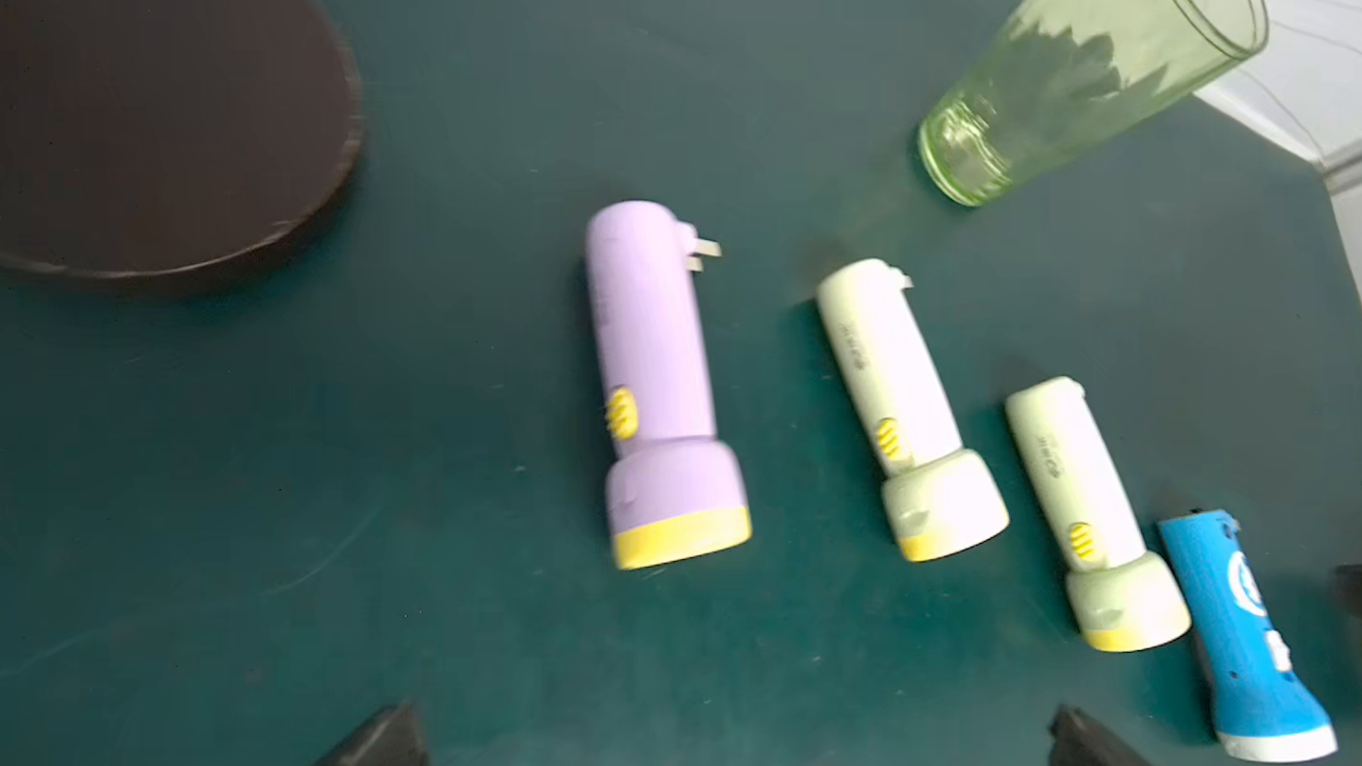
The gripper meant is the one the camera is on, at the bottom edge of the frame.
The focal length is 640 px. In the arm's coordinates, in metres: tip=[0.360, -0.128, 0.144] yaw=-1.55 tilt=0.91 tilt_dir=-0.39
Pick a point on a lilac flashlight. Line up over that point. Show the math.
Lilac flashlight: pixel (673, 480)
Spot straight below the gripper: (551, 684)
Gap right in the picture ≈ 0.025 m
Gap up in the picture ≈ 0.057 m
Picture right, in the arm's axes = (cos(yaw), sin(yaw)) = (cos(-1.55), sin(-1.55)) = (0.021, -1.000)
Picture up, in the arm's axes = (-sin(yaw), cos(yaw)) = (1.000, 0.021)
Move = gap right × picture right + gap up × picture up = 0.025 × (0.021, -1.000) + 0.057 × (1.000, 0.021) = (0.058, -0.024) m
Goal = tip + move = (0.360, -0.128) + (0.058, -0.024) = (0.418, -0.152) m
Distance to move = √(0.058² + (-0.024)²) = 0.063 m
Lined up before the move (within 0.02 m)? 0.063 ≥ 0.02, so no
